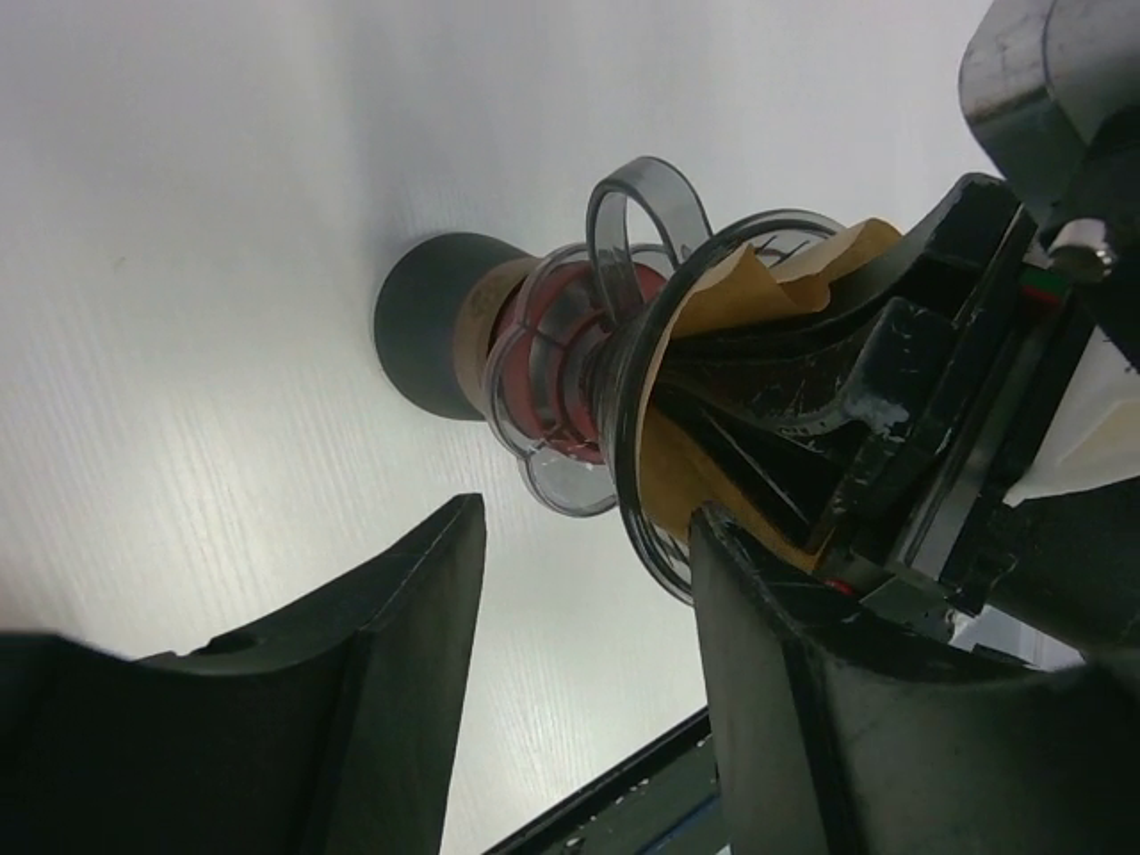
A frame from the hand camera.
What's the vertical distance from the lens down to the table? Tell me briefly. The camera is at 32.4 cm.
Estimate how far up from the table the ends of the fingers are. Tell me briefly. The tips are 20.8 cm up.
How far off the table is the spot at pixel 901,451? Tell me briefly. Its height is 25.8 cm.
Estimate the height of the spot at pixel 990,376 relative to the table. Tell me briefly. It's 26.6 cm up.
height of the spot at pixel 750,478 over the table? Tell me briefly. It's 20.4 cm up.
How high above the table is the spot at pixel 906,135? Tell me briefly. Its height is 0.0 cm.
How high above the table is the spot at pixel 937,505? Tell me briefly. It's 26.5 cm up.
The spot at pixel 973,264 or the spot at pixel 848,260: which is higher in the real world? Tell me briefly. It's the spot at pixel 973,264.
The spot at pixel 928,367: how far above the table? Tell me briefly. It's 26.0 cm up.
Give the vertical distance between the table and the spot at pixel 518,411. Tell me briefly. Its height is 13.4 cm.
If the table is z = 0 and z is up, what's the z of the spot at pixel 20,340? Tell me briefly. It's 0.0 cm up.
